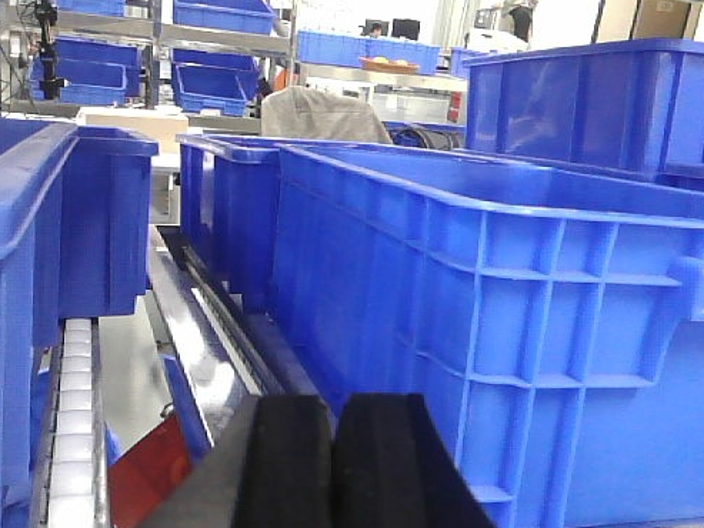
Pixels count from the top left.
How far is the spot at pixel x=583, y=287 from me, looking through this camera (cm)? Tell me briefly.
The spot at pixel x=583, y=287 sits 31.9 cm from the camera.
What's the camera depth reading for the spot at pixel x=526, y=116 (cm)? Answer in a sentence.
The spot at pixel x=526, y=116 lies at roughly 101.0 cm from the camera.
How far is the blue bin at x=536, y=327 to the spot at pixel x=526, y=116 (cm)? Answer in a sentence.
Taking depth into account, the blue bin at x=536, y=327 and the spot at pixel x=526, y=116 are 74.8 cm apart.
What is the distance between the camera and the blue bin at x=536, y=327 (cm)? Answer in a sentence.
The camera sees the blue bin at x=536, y=327 at a depth of 32.0 cm.
